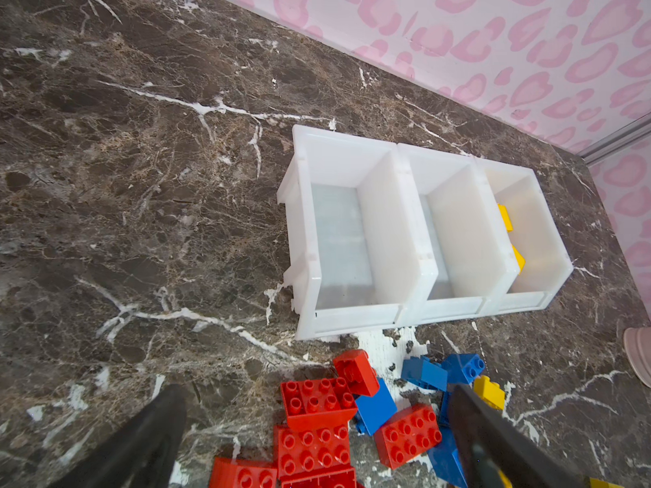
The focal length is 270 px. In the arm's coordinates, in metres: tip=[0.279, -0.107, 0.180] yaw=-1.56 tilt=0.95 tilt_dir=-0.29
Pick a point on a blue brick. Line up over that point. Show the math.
Blue brick: at (464, 367)
Going straight down, the gripper lands at: (241, 383)
Error right in the image ~ 0.222 m
Error up in the image ~ 0.012 m
Image right, in the arm's axes = (cos(yaw), sin(yaw)) = (cos(-1.56), sin(-1.56)) = (0.011, -1.000)
Image up, in the arm's axes = (-sin(yaw), cos(yaw)) = (1.000, 0.011)
Move = error right * image right + error up * image up = 0.222 * (0.011, -1.000) + 0.012 * (1.000, 0.011) = (0.014, -0.222) m
New position = tip + move = (0.279, -0.107) + (0.014, -0.222) = (0.293, -0.329) m
Distance to move = sqrt(0.014**2 + (-0.222)**2) = 0.222 m
Lined up already (within 0.02 m)? 0.222 >= 0.02, so no
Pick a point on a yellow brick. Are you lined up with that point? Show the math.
Yellow brick: at (488, 390)
Going straight down, the gripper lands at: (241, 383)
Error right in the image ~ 0.278 m
Error up in the image ~ -0.011 m
Image right, in the arm's axes = (cos(yaw), sin(yaw)) = (cos(-1.56), sin(-1.56)) = (0.011, -1.000)
Image up, in the arm's axes = (-sin(yaw), cos(yaw)) = (1.000, 0.011)
Move = error right * image right + error up * image up = 0.278 * (0.011, -1.000) + (-0.011) * (1.000, 0.011) = (-0.008, -0.278) m
New position = tip + move = (0.279, -0.107) + (-0.008, -0.278) = (0.271, -0.385) m
Distance to move = sqrt((-0.008)**2 + (-0.278)**2) = 0.278 m
Lined up (within 0.02 m)? 0.278 >= 0.02, so no
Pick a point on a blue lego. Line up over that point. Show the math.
Blue lego: at (377, 407)
Going straight down, the gripper lands at: (241, 383)
Error right in the image ~ 0.127 m
Error up in the image ~ -0.021 m
Image right, in the arm's axes = (cos(yaw), sin(yaw)) = (cos(-1.56), sin(-1.56)) = (0.011, -1.000)
Image up, in the arm's axes = (-sin(yaw), cos(yaw)) = (1.000, 0.011)
Move = error right * image right + error up * image up = 0.127 * (0.011, -1.000) + (-0.021) * (1.000, 0.011) = (-0.020, -0.127) m
New position = tip + move = (0.279, -0.107) + (-0.020, -0.127) = (0.259, -0.234) m
Distance to move = sqrt((-0.020)**2 + (-0.127)**2) = 0.129 m
Lined up already (within 0.02 m)? 0.129 >= 0.02, so no
